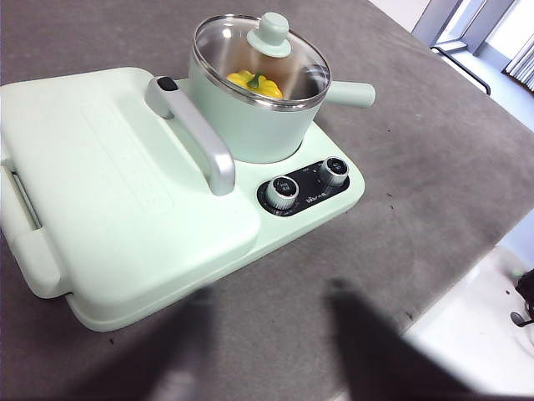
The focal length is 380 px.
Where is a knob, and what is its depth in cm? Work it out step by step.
Location: (282, 188)
Edge pixels: (267, 185), (295, 199)
Apparent span = √((295 − 267)² + (199 − 185)²) = 31 px
Actual span ≈ 3.3 cm
Distance from the camera = focal length × actual span / apparent span = 380 × 3.3 / 31 = 40.5 cm
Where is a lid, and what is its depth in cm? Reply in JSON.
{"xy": [232, 43], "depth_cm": 42.4}
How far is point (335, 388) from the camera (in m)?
0.367
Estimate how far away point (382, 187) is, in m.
0.571
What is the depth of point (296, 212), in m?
0.410
